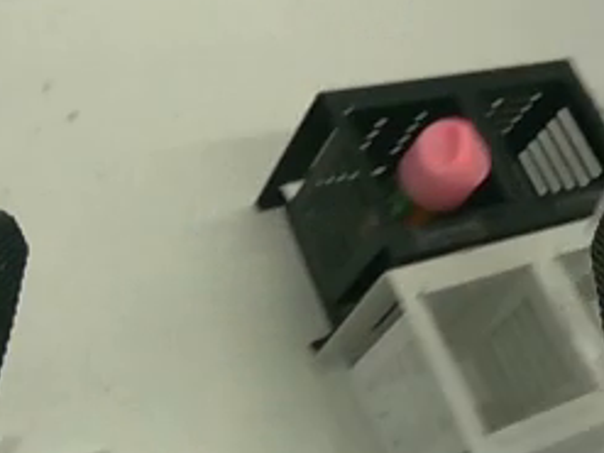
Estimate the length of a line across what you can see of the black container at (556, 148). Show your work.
Real size ≈ 20.7 cm
Edge pixels: (291, 226), (589, 94)
Apparent size = √((589 - 291)² + (226 - 94)²) = 326 px
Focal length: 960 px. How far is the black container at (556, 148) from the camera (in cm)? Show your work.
Depth = focal length · real size / apparent size = 960 · 20.7 / 326 = 61.0 cm
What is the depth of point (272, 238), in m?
0.620
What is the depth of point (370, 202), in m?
0.506
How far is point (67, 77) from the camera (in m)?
0.634
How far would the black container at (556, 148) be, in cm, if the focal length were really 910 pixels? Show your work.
Depth = focal length · real size / apparent size = 910 · 20.7 / 326 = 57.8 cm
